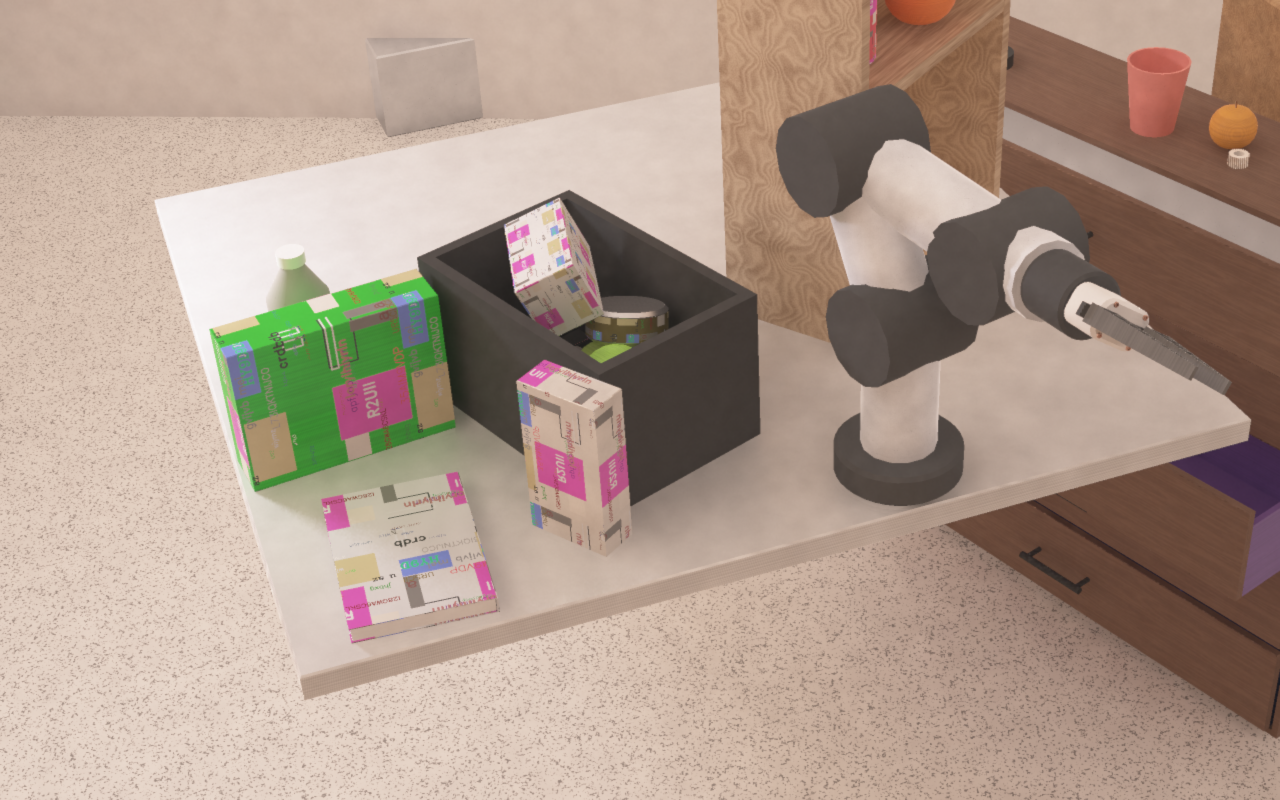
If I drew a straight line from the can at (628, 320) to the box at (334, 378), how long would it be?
approx. 1.0 ft
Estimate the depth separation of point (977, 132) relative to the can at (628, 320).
approx. 1.1 ft
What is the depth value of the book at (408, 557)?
approx. 6.0 ft
